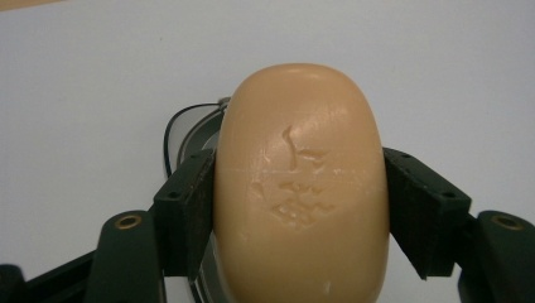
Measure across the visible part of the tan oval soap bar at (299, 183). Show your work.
Real span ~ 4.8 cm
Edge pixels: (216, 183), (385, 183)
Span in the image = 385 - 216 = 169 px
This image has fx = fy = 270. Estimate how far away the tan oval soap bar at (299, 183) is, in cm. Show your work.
Depth = focal length * real span / span in the image = 270 * 4.8 / 169 = 7.7 cm
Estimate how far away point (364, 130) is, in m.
0.079
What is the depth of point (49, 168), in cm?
19.1
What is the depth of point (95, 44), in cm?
24.9
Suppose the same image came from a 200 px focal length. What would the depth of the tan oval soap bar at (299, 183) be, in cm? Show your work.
Depth = focal length * real span / span in the image = 200 * 4.8 / 169 = 5.7 cm
